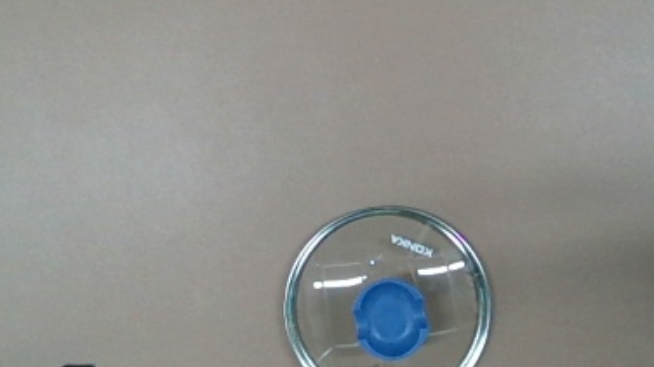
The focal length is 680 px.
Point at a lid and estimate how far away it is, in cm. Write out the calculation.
Position in the image: (388, 306)
Edge pixels: (284, 307), (489, 307)
Size in pixels = 489 − 284 = 205 px
Actual size ≈ 17.3 cm
Depth = focal length × actual size ÷ size in pixels = 680 × 17.3 ÷ 205 = 57.4 cm
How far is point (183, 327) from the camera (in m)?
0.576
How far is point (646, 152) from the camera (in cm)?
56.9
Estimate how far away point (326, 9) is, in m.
0.580
